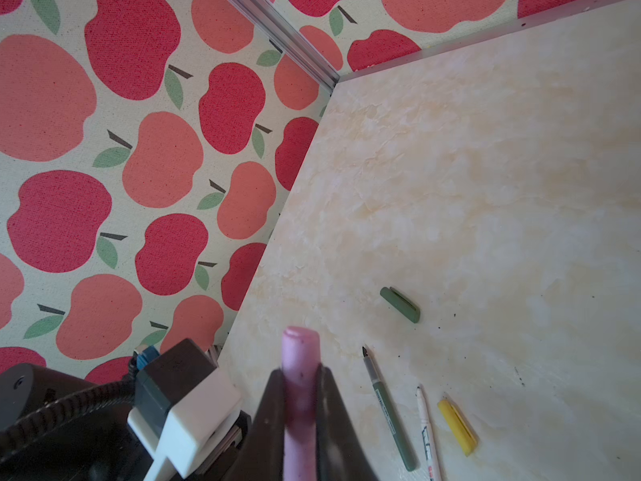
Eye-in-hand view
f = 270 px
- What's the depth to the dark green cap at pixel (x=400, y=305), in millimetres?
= 346
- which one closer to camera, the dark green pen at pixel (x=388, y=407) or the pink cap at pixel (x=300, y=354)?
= pink cap
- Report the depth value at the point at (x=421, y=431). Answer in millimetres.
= 294
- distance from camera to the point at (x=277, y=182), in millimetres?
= 697
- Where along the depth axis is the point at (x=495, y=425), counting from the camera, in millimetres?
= 259
